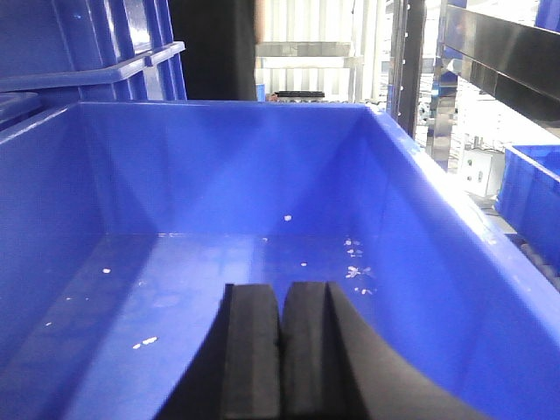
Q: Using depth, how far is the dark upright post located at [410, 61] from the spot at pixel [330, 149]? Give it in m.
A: 0.430 m.
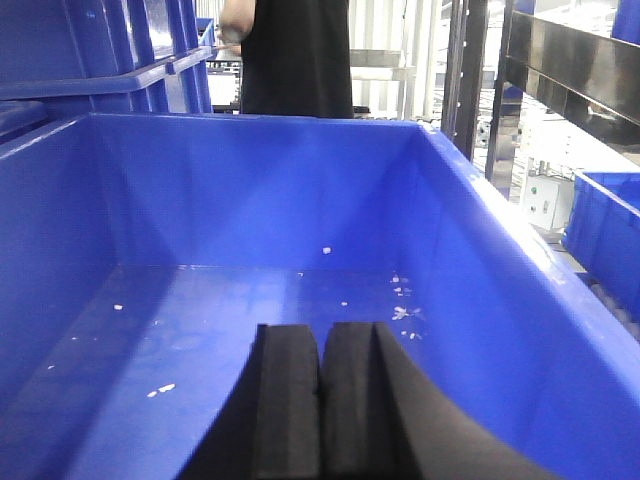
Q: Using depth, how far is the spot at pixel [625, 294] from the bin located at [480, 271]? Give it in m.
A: 0.686 m.
